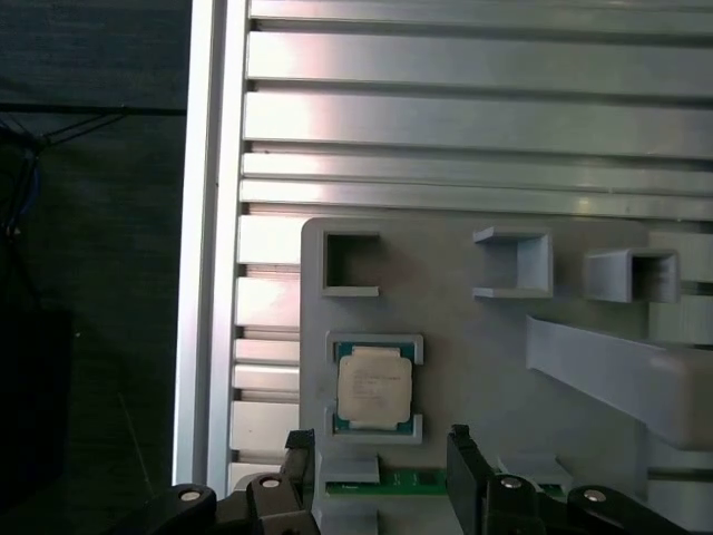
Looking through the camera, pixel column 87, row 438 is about 113 cm away.
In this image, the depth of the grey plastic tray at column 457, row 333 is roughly 27 cm.
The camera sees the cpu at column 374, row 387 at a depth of 26 cm.
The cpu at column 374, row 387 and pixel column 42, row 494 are 130 cm apart.
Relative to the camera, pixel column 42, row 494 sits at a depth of 113 cm.
